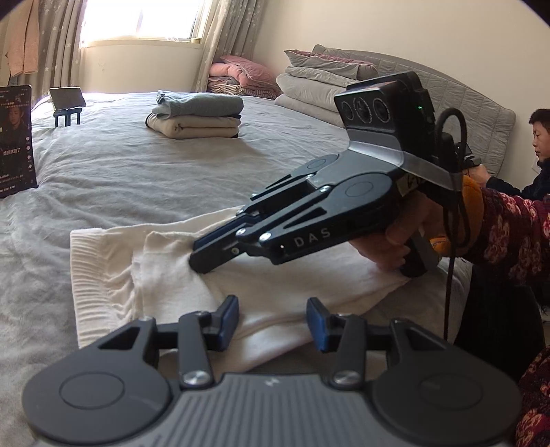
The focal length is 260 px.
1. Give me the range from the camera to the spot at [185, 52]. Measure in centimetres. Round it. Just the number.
202
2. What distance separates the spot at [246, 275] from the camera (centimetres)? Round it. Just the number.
18
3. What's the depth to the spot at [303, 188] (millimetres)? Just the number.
204
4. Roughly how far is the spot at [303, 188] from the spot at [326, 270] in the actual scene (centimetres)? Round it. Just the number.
7
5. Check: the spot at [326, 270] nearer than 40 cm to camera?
yes
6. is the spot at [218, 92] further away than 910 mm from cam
yes
